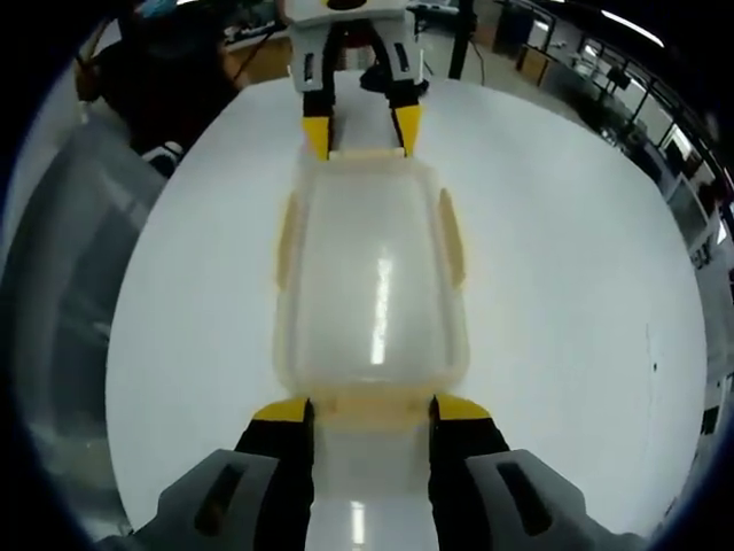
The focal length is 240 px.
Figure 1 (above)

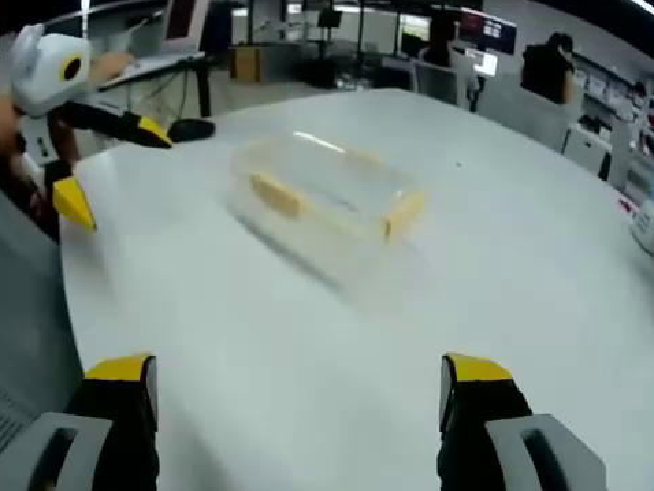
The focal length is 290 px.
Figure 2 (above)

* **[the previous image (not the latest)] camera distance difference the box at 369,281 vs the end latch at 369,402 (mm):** 35
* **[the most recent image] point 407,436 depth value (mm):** 154
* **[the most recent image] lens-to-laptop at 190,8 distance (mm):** 497
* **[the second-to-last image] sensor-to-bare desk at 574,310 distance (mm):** 144
